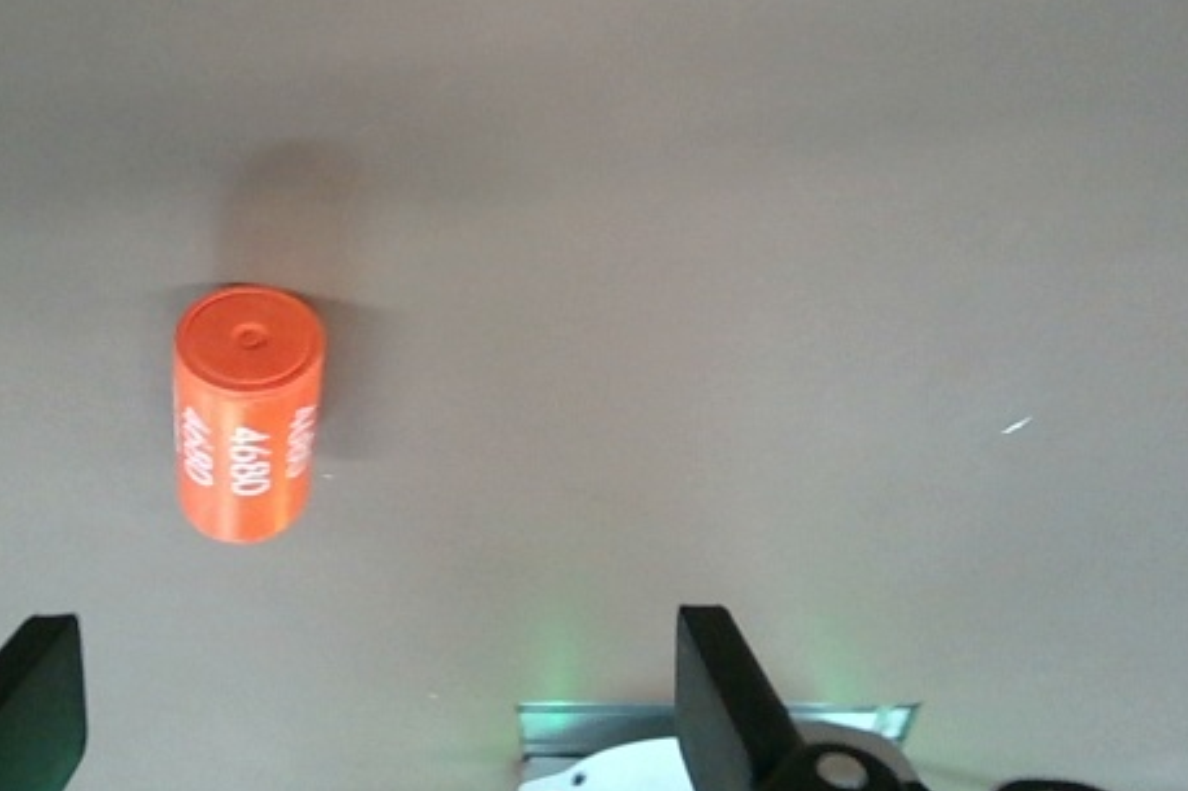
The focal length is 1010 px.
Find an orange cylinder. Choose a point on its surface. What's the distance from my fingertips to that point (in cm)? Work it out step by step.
Where the fingertips would meet: at (386, 632), depth ≈ 16.4 cm
Orange cylinder: at (250, 416), depth ≈ 29.8 cm
Ahead = object depth − fingertip depth = 29.8 − 16.4 = 13.4 cm
Right of the fingertips ≈ -4.9 cm
Down from the fingertips ≈ -1.4 cm
Total distance = √(ahead² + right² + down²) = √(13.4² + (-4.9)² + (-1.4)²) = 14.3 cm
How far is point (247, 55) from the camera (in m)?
0.269
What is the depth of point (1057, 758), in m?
0.511
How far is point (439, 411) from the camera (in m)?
0.358
